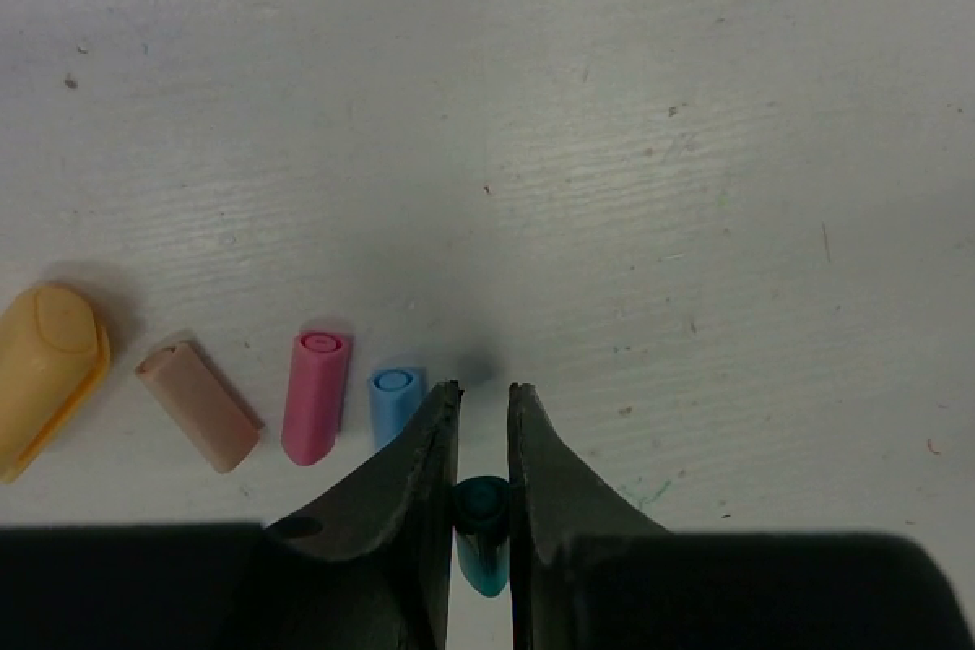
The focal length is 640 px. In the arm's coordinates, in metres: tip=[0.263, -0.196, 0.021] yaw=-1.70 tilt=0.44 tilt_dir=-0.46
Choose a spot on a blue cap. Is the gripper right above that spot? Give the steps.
Blue cap: at (395, 392)
Where the gripper would land: (489, 364)
Offset right in the picture: about -0.023 m
Offset up in the picture: about -0.002 m
Picture right, in the arm's axes = (cos(yaw), sin(yaw)) = (cos(-1.70), sin(-1.70)) = (-0.129, -0.992)
Picture up, in the arm's axes = (-sin(yaw), cos(yaw)) = (0.992, -0.129)
Move = offset right * picture right + offset up * picture up = -0.023 * (-0.129, -0.992) + (-0.002) * (0.992, -0.129) = (0.001, 0.023) m
New position = tip + move = (0.263, -0.196) + (0.001, 0.023) = (0.264, -0.173) m
Distance to move = sqrt(0.001^2 + 0.023^2) = 0.023 m
Lined up (within 0.02 m)? 0.023 >= 0.02, so no
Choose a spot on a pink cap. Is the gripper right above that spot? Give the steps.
Pink cap: at (309, 428)
Where the gripper would land: (489, 364)
Offset right in the picture: about -0.044 m
Offset up in the picture: about -0.010 m
Picture right, in the arm's axes = (cos(yaw), sin(yaw)) = (cos(-1.70), sin(-1.70)) = (-0.129, -0.992)
Picture up, in the arm's axes = (-sin(yaw), cos(yaw)) = (0.992, -0.129)
Move = offset right * picture right + offset up * picture up = -0.044 * (-0.129, -0.992) + (-0.010) * (0.992, -0.129) = (-0.004, 0.045) m
New position = tip + move = (0.263, -0.196) + (-0.004, 0.045) = (0.259, -0.151) m
Distance to move = sqrt((-0.004)^2 + 0.045^2) = 0.045 m
Lined up (within 0.02 m)? 0.045 >= 0.02, so no
